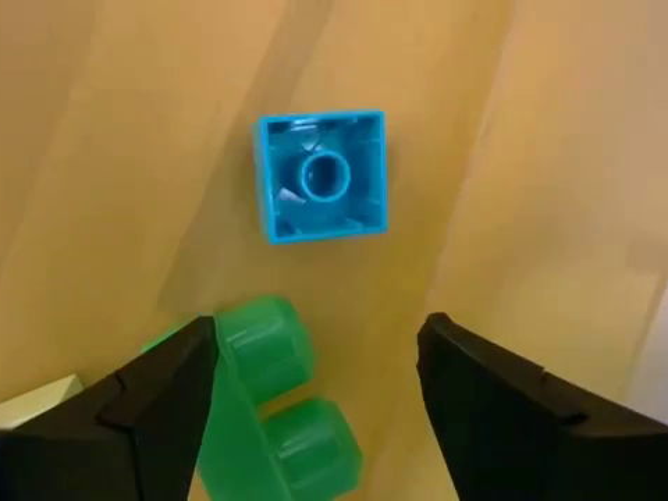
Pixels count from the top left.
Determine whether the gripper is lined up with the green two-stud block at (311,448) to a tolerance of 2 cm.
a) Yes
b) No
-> b
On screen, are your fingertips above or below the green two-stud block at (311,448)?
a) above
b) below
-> a
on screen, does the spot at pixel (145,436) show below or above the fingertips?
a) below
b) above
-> a
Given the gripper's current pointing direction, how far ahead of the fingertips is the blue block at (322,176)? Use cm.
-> 2.0 cm
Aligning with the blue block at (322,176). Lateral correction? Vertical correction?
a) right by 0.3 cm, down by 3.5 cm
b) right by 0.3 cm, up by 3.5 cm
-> b
